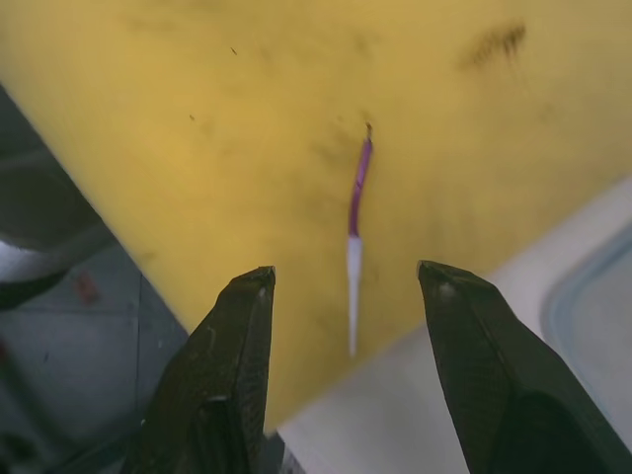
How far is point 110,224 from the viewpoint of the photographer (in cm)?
14.0

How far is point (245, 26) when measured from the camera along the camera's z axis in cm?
13.9

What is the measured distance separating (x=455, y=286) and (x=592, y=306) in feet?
0.40

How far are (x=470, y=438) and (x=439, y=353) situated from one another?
0.77 inches

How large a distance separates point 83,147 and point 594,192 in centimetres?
19.9

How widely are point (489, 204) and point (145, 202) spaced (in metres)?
0.13

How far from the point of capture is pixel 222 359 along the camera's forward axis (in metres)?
0.06

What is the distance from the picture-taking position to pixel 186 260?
0.14 metres

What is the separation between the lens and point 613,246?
166 mm

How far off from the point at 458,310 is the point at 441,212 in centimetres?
8.0

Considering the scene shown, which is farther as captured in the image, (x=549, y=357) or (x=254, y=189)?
(x=254, y=189)

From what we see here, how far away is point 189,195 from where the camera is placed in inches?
5.54

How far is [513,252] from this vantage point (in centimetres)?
15.6

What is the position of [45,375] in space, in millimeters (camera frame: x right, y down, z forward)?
(-578, 299, 816)

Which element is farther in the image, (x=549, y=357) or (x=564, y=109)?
(x=564, y=109)

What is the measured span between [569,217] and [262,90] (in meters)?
0.14

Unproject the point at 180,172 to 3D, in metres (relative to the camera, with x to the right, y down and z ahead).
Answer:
(-0.049, -0.023, 0.140)

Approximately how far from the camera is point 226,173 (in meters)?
0.14

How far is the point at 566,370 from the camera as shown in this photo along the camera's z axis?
0.06m

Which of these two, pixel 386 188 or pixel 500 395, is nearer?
pixel 500 395

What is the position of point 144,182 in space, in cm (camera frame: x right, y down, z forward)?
(-6.2, -1.9, 13.9)
